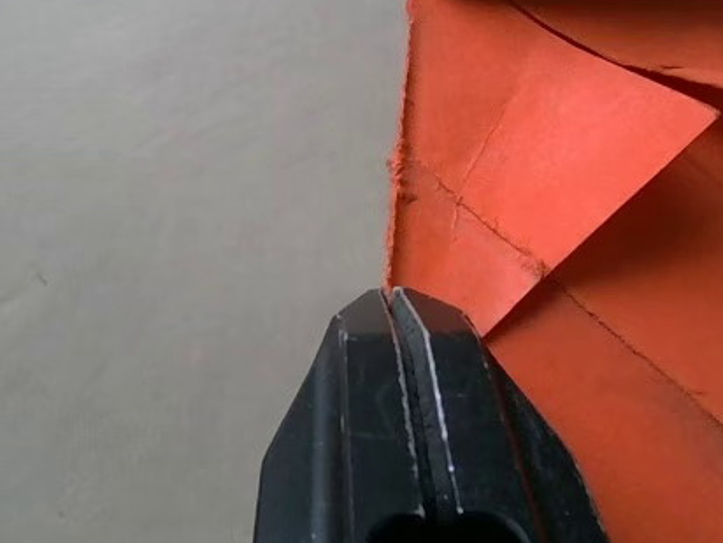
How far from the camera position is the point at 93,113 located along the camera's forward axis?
0.388ft

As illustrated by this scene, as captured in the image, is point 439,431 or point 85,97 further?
point 85,97

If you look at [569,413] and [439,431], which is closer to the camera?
[439,431]

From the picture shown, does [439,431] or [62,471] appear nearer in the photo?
[439,431]

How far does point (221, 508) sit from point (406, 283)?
4.1 centimetres

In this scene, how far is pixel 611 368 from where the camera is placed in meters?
0.10

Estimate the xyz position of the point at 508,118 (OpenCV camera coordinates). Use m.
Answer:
(0.024, -0.025, 0.116)

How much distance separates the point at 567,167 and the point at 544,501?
0.193 ft

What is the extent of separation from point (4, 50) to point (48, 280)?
50mm

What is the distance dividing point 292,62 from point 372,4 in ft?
0.06

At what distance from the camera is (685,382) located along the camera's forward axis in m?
0.10

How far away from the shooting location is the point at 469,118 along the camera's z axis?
0.384 ft

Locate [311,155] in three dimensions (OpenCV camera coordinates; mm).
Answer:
(-8, -19, 114)

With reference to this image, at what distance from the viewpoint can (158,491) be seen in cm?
9.0

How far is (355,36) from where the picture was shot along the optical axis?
124mm

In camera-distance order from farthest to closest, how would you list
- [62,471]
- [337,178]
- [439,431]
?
[337,178]
[62,471]
[439,431]

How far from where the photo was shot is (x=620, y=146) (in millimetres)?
105

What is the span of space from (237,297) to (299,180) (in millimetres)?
22

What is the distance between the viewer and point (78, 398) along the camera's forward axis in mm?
96

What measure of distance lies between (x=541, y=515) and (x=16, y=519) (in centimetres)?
6.7

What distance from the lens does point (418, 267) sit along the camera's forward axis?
0.11 m

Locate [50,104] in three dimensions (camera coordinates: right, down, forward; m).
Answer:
(-0.055, -0.029, 0.119)

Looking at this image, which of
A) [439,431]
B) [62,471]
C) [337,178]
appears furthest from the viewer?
[337,178]
